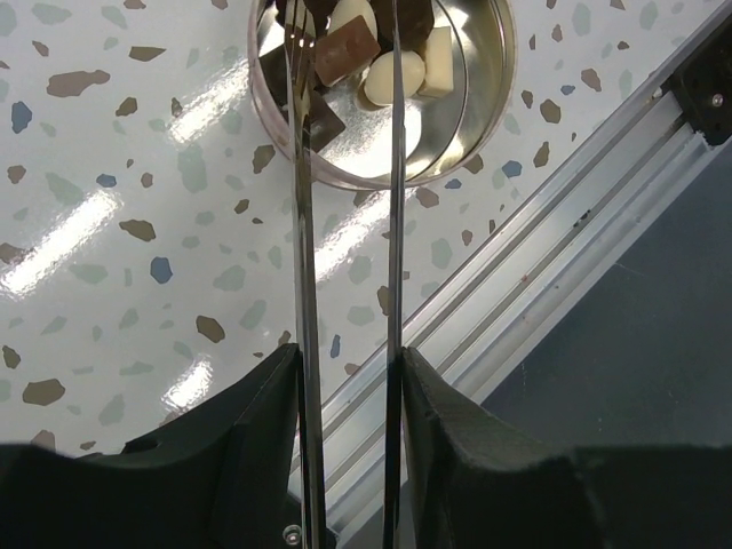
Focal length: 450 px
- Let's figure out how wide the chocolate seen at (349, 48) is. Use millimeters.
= 23
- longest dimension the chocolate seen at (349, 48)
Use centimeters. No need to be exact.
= 3
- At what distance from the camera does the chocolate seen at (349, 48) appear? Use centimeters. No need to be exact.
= 23
